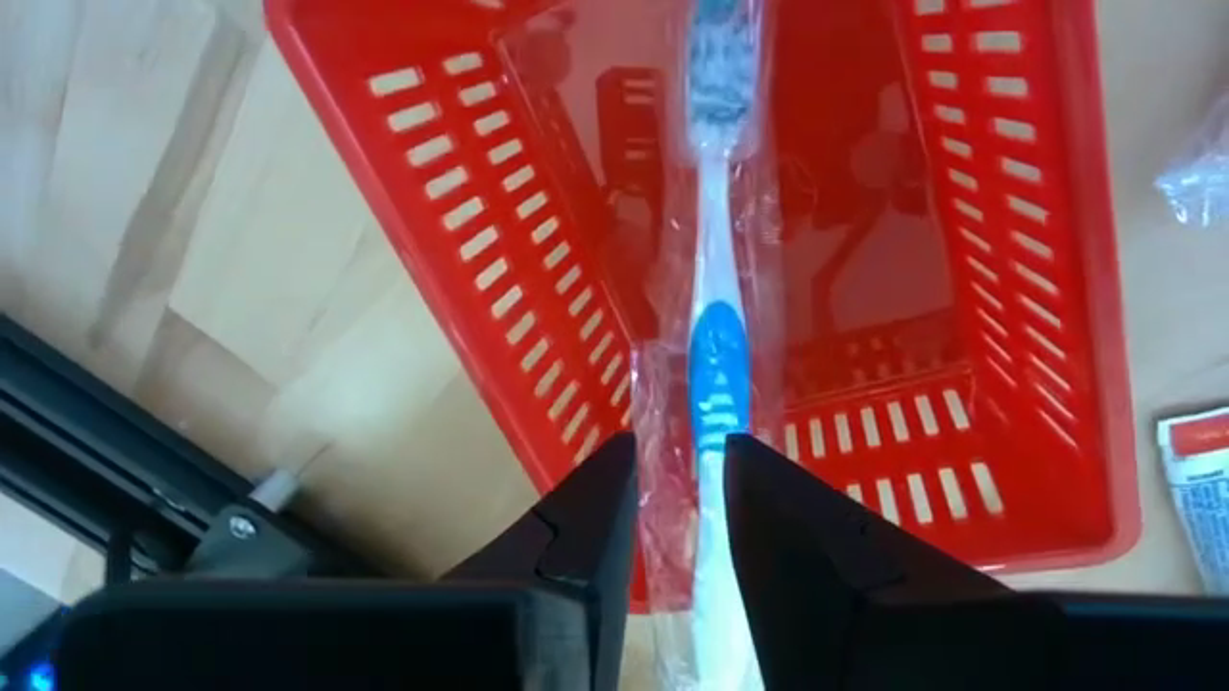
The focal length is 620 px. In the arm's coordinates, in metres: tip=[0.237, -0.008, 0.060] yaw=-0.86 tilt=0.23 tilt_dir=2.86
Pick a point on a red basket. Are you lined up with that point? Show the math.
Red basket: pixel (481, 212)
Spot straight below the gripper: (689, 401)
Gap right in the picture ≈ -0.049 m
Gap up in the picture ≈ 0.032 m
Picture right, in the arm's axes = (cos(yaw), sin(yaw)) = (cos(-0.86), sin(-0.86)) = (0.652, -0.758)
Picture up, in the arm's axes = (-sin(yaw), cos(yaw)) = (0.758, 0.652)
Move = gap right × picture right + gap up × picture up = -0.049 × (0.652, -0.758) + 0.032 × (0.758, 0.652) = (-0.008, 0.058) m
New position = tip + move = (0.237, -0.008) + (-0.008, 0.058) = (0.229, 0.050) m
Distance to move = √((-0.008)² + 0.058²) = 0.059 m
Lined up (within 0.02 m)? 0.059 ≥ 0.02, so no
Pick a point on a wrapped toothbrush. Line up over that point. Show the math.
Wrapped toothbrush: pixel (715, 365)
Spot straight below the gripper: (689, 401)
Gap right in the picture ≈ 0.005 m
Gap up in the picture ≈ 0.005 m
Picture right, in the arm's axes = (cos(yaw), sin(yaw)) = (cos(-0.86), sin(-0.86)) = (0.652, -0.758)
Picture up, in the arm's axes = (-sin(yaw), cos(yaw)) = (0.758, 0.652)
Move = gap right × picture right + gap up × picture up = 0.005 × (0.652, -0.758) + 0.005 × (0.758, 0.652) = (0.007, -0.001) m
New position = tip + move = (0.237, -0.008) + (0.007, -0.001) = (0.244, -0.009) m
Distance to move = √(0.007² + (-0.001)²) = 0.007 m
Lined up before the move (within 0.02 m)? 0.007 < 0.02, so yes
